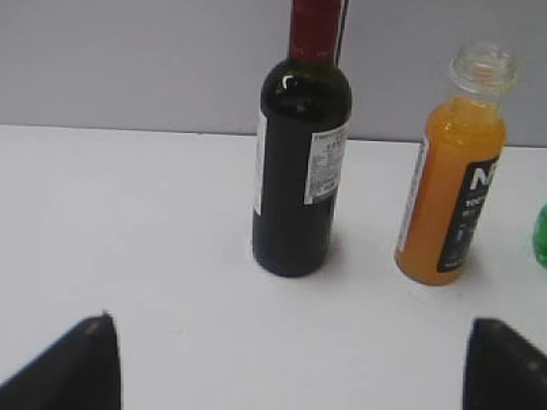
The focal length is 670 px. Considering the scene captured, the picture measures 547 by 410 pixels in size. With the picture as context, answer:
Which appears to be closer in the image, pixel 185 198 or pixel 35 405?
pixel 35 405

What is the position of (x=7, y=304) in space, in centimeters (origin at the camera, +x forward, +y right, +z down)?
(45.7, -18.0, 6.7)

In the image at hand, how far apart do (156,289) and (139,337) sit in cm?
4.3

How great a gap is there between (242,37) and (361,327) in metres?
0.270

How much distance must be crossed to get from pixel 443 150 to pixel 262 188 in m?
0.123

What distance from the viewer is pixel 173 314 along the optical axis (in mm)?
460

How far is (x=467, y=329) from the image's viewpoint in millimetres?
470

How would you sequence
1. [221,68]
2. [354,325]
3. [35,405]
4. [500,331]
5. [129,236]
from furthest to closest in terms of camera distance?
[221,68] > [129,236] > [354,325] > [500,331] > [35,405]

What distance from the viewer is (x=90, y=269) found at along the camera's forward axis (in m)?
0.487

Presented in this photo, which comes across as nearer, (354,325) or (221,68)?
(354,325)

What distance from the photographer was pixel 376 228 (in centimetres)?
54.5

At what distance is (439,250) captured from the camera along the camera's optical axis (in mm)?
477

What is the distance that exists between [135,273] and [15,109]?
9.13 inches

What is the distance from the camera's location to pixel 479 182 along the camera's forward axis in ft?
1.443

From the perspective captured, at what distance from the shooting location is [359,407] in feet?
1.361

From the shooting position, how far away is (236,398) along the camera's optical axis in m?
0.414

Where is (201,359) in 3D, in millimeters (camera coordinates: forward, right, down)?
(434, -46, 99)

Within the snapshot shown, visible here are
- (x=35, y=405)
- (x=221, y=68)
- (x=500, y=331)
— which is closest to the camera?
(x=35, y=405)

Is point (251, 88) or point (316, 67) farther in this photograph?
point (251, 88)

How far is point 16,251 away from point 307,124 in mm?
241

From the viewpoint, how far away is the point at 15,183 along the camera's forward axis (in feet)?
1.821

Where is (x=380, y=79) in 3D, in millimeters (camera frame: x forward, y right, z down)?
(606, 98, -115)
